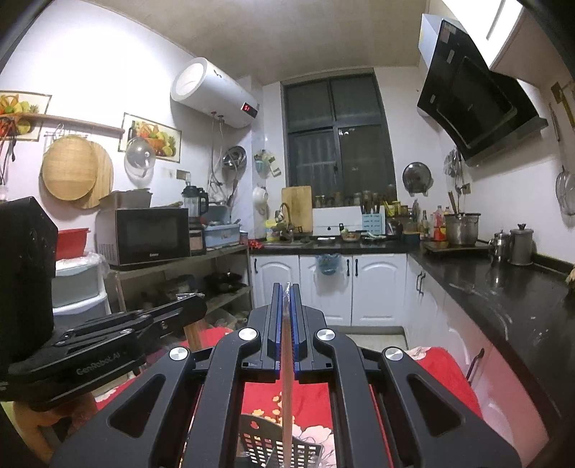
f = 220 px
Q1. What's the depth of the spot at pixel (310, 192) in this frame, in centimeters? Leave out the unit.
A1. 218

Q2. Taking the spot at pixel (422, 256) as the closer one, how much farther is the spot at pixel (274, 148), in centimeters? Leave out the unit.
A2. 128

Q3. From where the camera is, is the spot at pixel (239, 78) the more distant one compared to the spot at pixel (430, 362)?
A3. yep

